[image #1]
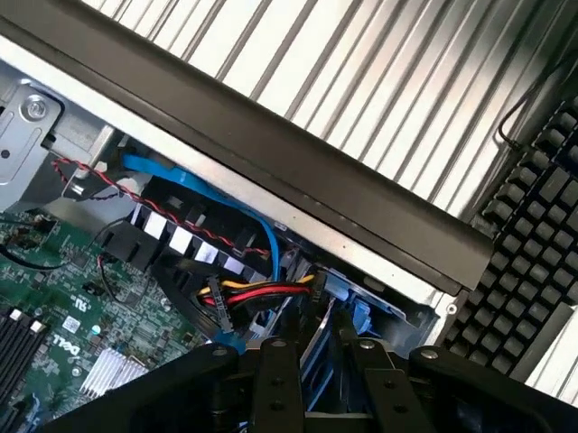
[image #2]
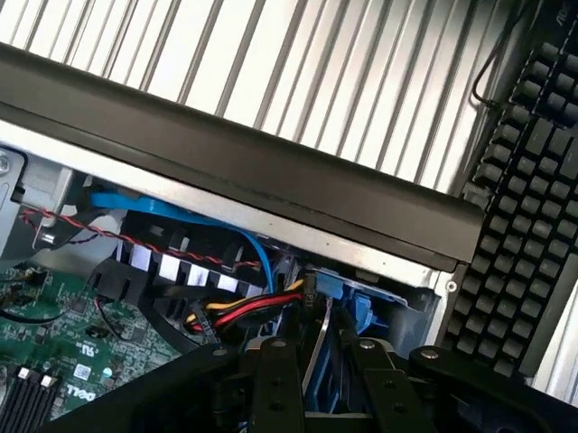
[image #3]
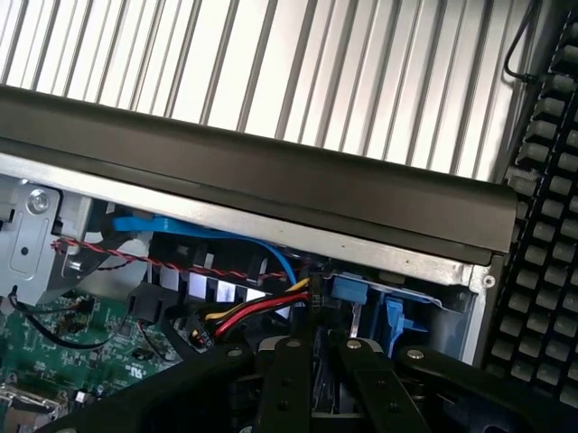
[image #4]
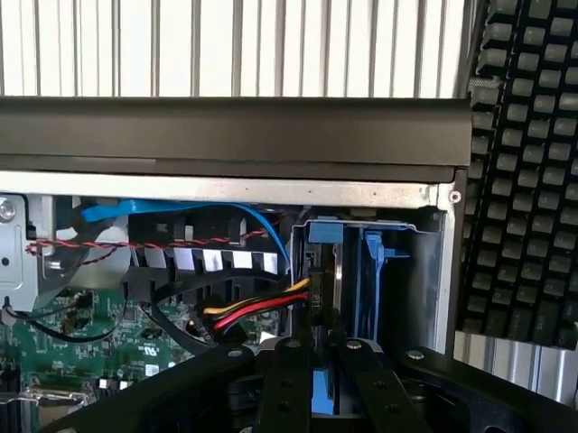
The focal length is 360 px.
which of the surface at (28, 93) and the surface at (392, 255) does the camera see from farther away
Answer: the surface at (28, 93)
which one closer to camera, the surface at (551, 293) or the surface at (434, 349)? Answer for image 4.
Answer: the surface at (434, 349)
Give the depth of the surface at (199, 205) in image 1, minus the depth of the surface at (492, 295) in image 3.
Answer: 8.6 cm
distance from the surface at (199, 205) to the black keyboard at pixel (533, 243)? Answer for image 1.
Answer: 29.1 cm
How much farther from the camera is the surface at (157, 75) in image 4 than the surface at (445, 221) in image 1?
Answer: 16.2 cm
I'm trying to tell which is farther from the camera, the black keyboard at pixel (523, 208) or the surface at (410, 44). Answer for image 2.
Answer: the surface at (410, 44)
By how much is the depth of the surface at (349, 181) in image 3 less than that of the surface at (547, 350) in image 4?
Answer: 16.1 cm
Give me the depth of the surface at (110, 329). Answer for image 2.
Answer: 30.3 cm
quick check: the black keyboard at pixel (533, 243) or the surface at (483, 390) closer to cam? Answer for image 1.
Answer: the surface at (483, 390)
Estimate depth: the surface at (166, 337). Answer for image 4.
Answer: 33.6 cm
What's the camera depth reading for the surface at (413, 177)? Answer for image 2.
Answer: 35.0 cm
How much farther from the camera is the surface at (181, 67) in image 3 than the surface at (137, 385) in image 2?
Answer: 28.3 cm
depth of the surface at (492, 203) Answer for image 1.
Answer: 32.6 cm
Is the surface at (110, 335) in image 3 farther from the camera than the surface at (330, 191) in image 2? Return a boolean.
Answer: true
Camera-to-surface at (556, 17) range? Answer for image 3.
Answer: 31.2 cm
